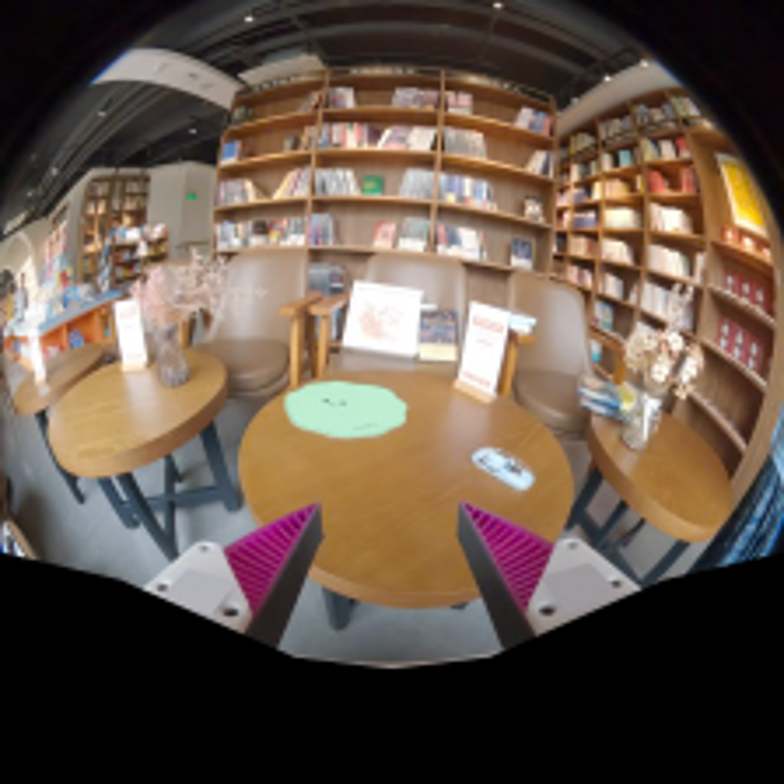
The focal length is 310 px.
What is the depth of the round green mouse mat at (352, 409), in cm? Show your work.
Physical size ≈ 24.5 cm
Edges: (285, 409), (404, 409)
Size in the image = 404 − 285 = 119 px
Distance from the camera = focal length × physical size / size in the image = 310 × 24.5 / 119 = 63.8 cm
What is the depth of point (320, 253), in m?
2.256
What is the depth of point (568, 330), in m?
1.249
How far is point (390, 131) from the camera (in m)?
1.526
